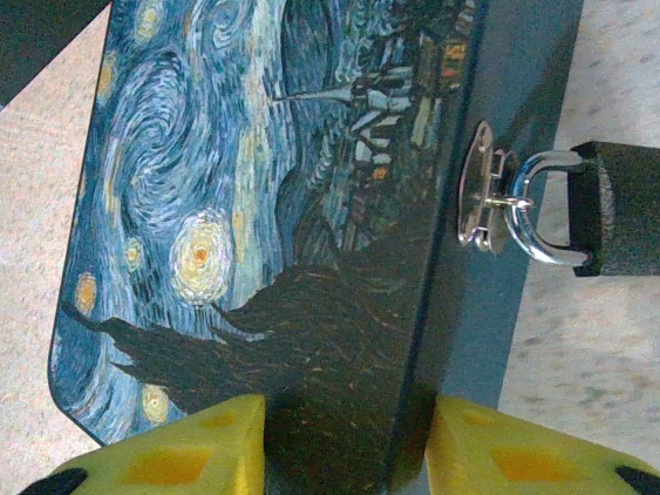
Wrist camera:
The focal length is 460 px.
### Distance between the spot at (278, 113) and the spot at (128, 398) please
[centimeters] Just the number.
8.6

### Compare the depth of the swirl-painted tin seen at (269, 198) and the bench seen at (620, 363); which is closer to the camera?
swirl-painted tin

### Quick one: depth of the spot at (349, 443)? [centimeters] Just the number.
7.9

